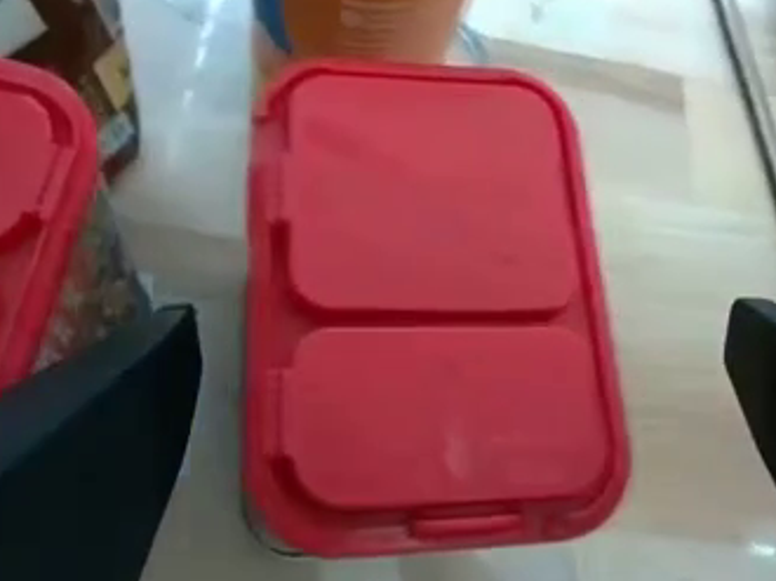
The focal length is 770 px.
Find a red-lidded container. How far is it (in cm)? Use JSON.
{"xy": [433, 422], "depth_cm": 8.9}
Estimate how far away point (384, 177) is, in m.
0.100
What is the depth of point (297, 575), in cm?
15.6
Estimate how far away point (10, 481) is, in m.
0.064
